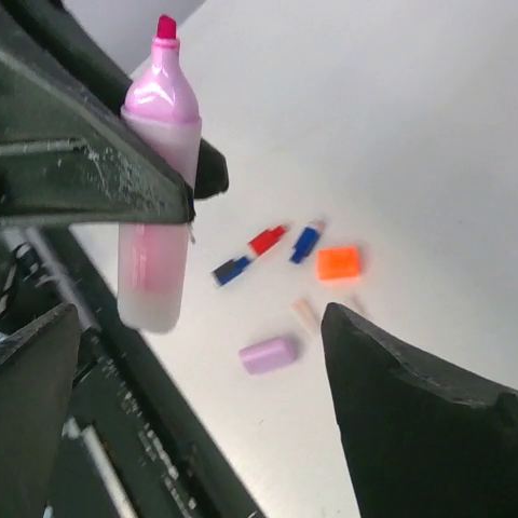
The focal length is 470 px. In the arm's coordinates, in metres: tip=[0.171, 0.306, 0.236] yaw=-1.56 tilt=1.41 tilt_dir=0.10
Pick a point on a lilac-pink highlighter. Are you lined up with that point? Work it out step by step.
Lilac-pink highlighter: at (160, 112)
Where the gripper would land if it went straight down: (358, 418)
Gap right in the image ~ 0.014 m (as if seen from straight overhead; perspective puts the point's pixel left of the landing spot)
Gap up in the image ~ 0.037 m
Image right, in the arm's axes = (cos(yaw), sin(yaw)) = (cos(-1.56), sin(-1.56)) = (0.011, -1.000)
Image up, in the arm's axes = (-sin(yaw), cos(yaw)) = (1.000, 0.011)
Move = gap right * image right + gap up * image up = 0.014 * (0.011, -1.000) + 0.037 * (1.000, 0.011) = (0.037, -0.014) m
Target = tip + move = (0.171, 0.306) + (0.037, -0.014) = (0.208, 0.292) m
Length of the move = sqrt(0.037**2 + (-0.014)**2) = 0.040 m
Lined up (within 0.02 m)? 0.040 >= 0.02, so no
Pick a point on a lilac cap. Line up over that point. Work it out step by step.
Lilac cap: at (268, 355)
Where the gripper would land if it went straight down: (358, 418)
Gap right in the image ~ -0.060 m
Gap up in the image ~ 0.051 m
Image right, in the arm's axes = (cos(yaw), sin(yaw)) = (cos(-1.56), sin(-1.56)) = (0.011, -1.000)
Image up, in the arm's axes = (-sin(yaw), cos(yaw)) = (1.000, 0.011)
Move = gap right * image right + gap up * image up = -0.060 * (0.011, -1.000) + 0.051 * (1.000, 0.011) = (0.050, 0.061) m
Target = tip + move = (0.171, 0.306) + (0.050, 0.061) = (0.221, 0.367) m
Length of the move = sqrt(0.050**2 + 0.061**2) = 0.079 m
Lined up before moving (within 0.02 m)? 0.079 >= 0.02, so no
